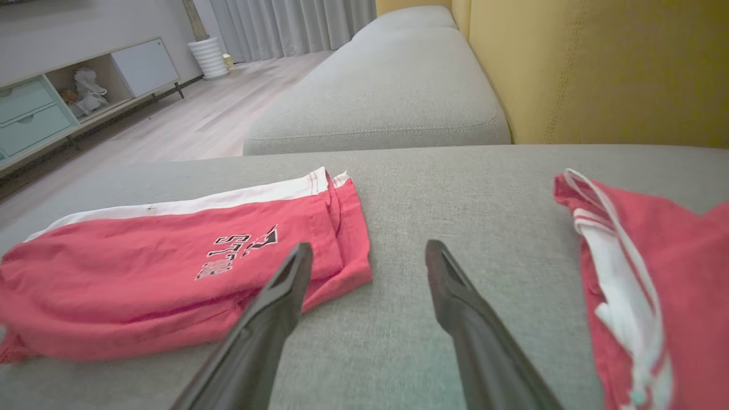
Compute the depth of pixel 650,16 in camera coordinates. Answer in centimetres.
Roughly 30.3cm from the viewpoint.
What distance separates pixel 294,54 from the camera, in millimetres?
The depth is 3475mm.
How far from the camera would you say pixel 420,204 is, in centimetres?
Estimated at 25.5cm.
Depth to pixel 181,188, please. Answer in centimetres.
Maybe 36.1cm.
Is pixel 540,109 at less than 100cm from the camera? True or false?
True
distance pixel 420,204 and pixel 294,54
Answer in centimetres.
It's about 397.9cm.
